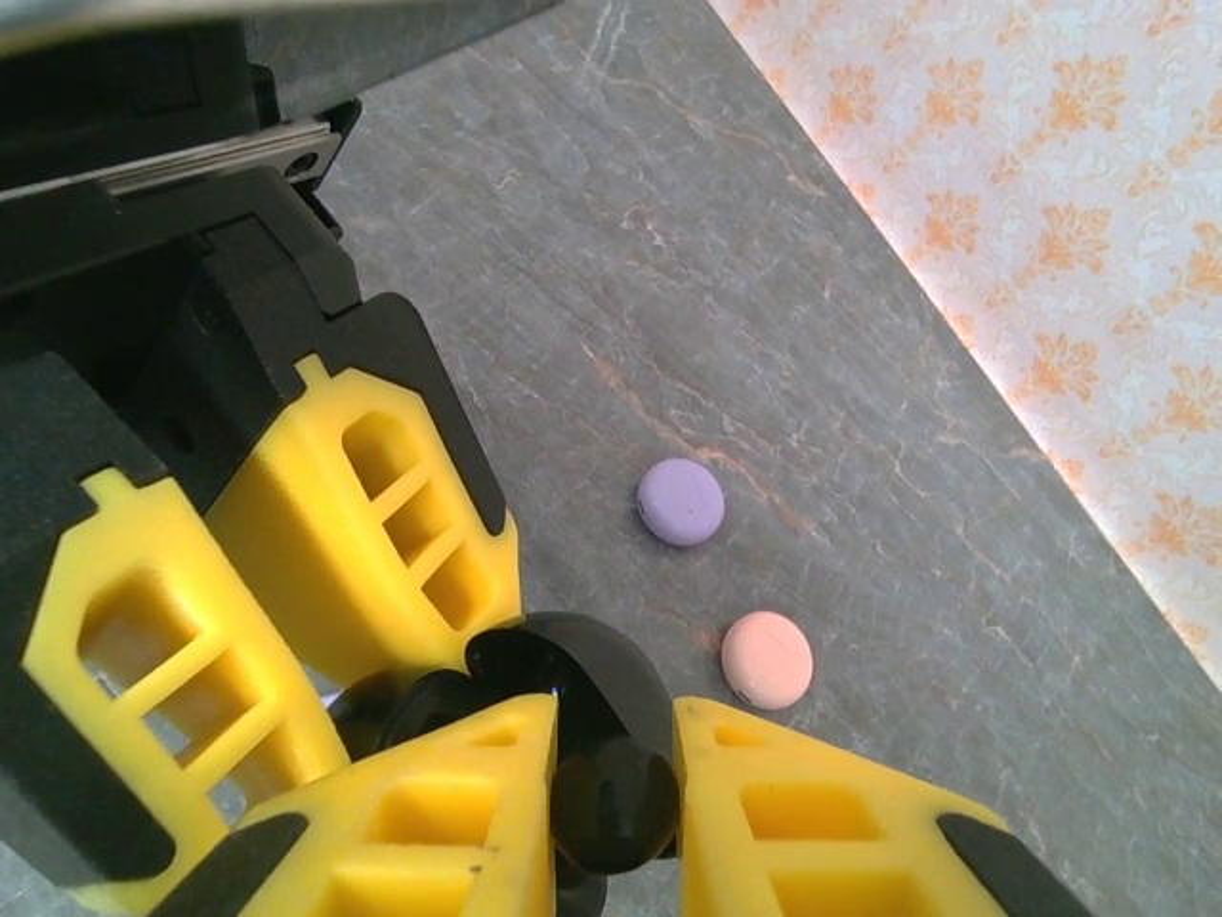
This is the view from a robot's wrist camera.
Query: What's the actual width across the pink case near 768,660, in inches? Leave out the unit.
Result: 1.9
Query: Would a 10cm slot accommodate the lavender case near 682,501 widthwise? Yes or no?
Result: Yes
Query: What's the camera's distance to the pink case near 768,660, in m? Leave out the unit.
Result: 0.379
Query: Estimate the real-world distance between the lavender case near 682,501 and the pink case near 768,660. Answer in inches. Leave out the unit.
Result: 3.6
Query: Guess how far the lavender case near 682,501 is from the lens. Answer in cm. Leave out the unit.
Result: 40.3
